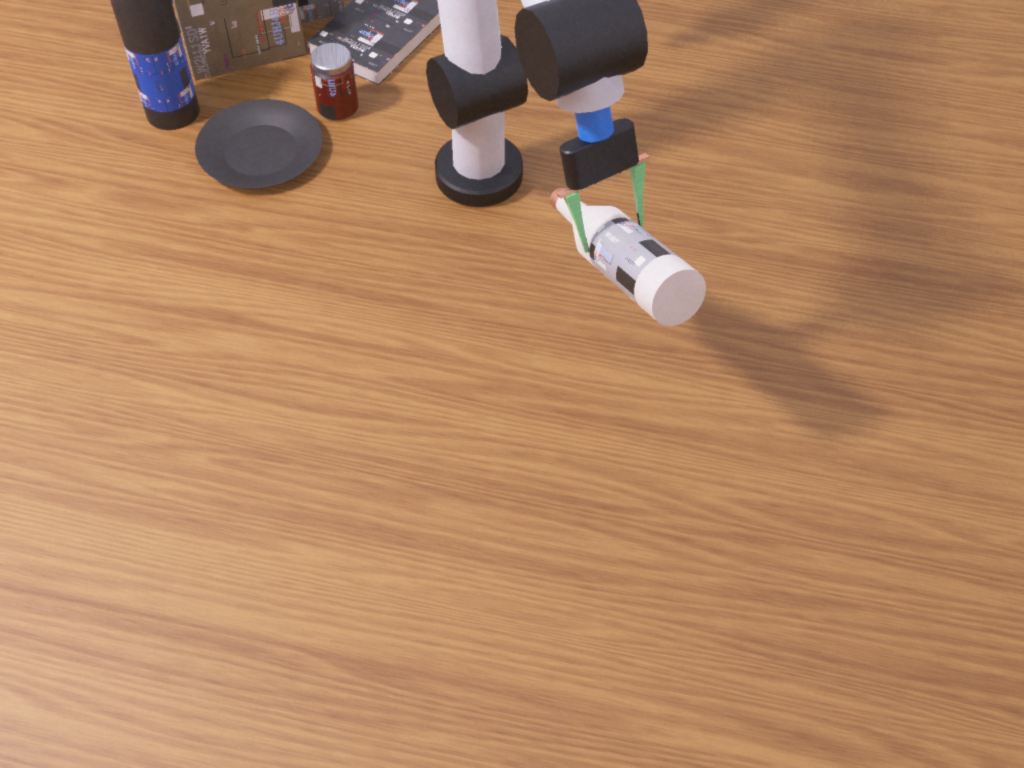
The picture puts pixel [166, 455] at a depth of 5.5 feet.
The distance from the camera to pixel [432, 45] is 7.1 feet.
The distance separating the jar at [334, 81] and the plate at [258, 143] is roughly 0.5 feet.
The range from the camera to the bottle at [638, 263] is 4.9 feet.
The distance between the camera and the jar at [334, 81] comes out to 6.5 feet.
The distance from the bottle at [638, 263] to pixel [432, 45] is 2.8 feet.
